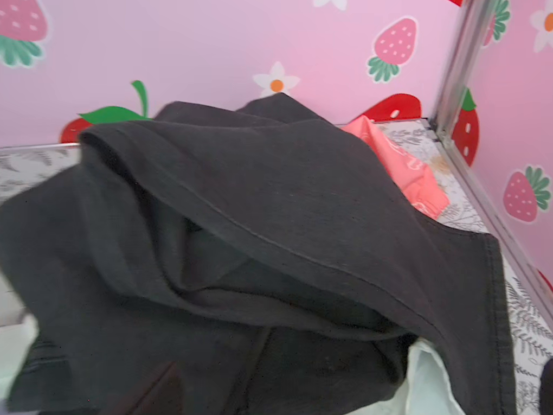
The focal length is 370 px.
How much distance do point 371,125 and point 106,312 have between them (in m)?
0.291

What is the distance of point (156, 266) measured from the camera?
229 mm

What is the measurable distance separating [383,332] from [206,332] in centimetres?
10.8

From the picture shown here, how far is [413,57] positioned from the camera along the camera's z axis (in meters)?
0.500

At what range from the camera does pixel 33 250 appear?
25.0 centimetres

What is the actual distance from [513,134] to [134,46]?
0.487 metres

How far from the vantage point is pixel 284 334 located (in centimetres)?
25.2

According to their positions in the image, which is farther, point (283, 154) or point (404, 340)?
point (283, 154)

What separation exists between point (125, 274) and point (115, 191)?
0.044 meters

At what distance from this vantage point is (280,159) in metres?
0.279

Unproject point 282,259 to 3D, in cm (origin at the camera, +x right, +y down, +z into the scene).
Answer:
(0.6, 2.9, 22.9)

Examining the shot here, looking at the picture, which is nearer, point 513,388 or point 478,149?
point 513,388

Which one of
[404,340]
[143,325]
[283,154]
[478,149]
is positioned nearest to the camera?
[143,325]

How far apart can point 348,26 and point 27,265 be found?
406 millimetres

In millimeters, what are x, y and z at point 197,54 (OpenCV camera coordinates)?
(-94, -181, 478)

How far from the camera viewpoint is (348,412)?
230 mm

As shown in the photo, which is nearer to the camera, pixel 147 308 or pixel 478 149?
pixel 147 308

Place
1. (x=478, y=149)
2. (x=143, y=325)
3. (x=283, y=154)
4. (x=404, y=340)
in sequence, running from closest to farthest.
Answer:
(x=143, y=325) → (x=404, y=340) → (x=283, y=154) → (x=478, y=149)

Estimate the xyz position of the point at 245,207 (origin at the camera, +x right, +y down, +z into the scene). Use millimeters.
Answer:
(-17, -1, 241)

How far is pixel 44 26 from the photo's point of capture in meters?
0.453

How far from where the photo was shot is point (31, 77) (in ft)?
1.614

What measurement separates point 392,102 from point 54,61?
0.440 metres

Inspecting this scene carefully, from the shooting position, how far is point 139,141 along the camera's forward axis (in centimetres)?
23.6
